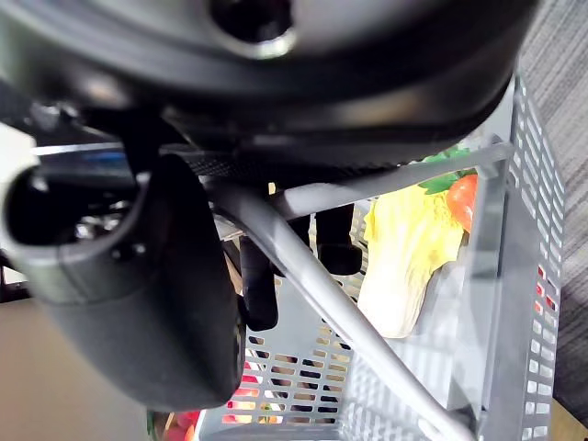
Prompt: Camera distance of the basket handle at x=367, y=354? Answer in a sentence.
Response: The distance between the lens and the basket handle at x=367, y=354 is 8.6 centimeters.

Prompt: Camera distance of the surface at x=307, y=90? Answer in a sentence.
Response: The distance between the lens and the surface at x=307, y=90 is 4.3 centimeters.

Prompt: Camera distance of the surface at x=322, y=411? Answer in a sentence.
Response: The distance between the lens and the surface at x=322, y=411 is 30.7 centimeters.

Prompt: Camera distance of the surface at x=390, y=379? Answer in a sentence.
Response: The distance between the lens and the surface at x=390, y=379 is 9.2 centimeters.

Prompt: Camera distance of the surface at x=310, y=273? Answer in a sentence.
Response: The distance between the lens and the surface at x=310, y=273 is 7.4 centimeters.

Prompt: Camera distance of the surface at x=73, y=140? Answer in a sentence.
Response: The distance between the lens and the surface at x=73, y=140 is 4.5 centimeters.

